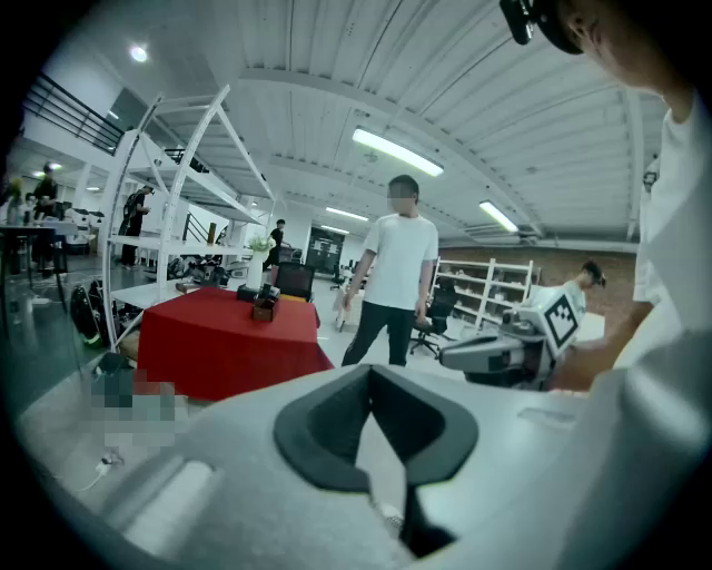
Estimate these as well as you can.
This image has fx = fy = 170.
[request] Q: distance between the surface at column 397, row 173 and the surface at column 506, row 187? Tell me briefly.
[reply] Roughly 1.87 metres in a straight line.
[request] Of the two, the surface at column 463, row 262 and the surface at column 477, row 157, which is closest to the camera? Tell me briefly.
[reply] The closer one is the surface at column 477, row 157.
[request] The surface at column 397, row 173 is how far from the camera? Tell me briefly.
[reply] The camera is 2.73 metres from the surface at column 397, row 173.
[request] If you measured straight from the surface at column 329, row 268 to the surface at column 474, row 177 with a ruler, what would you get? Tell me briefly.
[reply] I'd say 4.62 metres.
